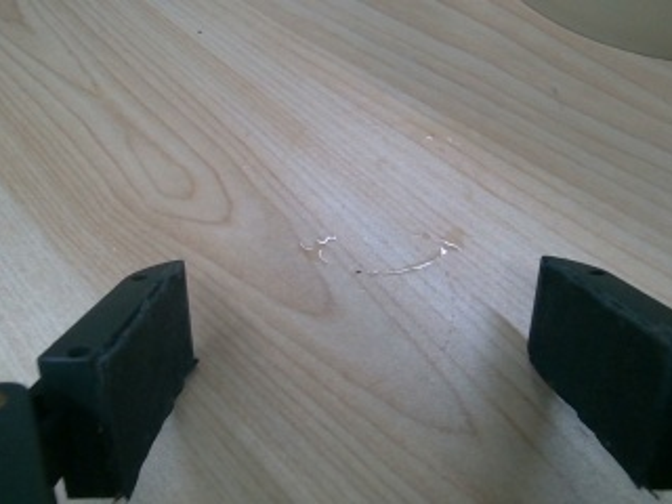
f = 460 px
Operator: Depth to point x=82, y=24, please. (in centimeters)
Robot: 15.8
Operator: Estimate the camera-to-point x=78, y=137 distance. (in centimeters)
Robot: 13.2
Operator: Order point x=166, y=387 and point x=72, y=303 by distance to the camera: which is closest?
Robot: point x=166, y=387
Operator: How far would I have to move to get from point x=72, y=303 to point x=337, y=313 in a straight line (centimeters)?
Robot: 6.3
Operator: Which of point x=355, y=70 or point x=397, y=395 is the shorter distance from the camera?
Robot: point x=397, y=395
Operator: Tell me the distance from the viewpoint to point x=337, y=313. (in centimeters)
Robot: 10.7
